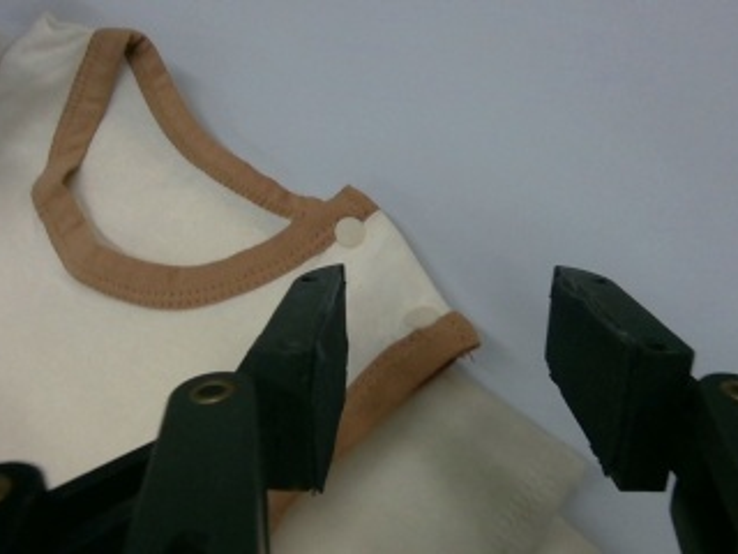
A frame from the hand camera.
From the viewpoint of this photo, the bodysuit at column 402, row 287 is 14 cm away.
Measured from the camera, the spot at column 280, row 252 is 15 cm away.
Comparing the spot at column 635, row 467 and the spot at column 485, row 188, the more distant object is the spot at column 485, row 188.
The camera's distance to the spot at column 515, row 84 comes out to 19 cm.
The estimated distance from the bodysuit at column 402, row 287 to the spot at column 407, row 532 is 6 cm.
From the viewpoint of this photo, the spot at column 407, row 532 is 12 cm away.
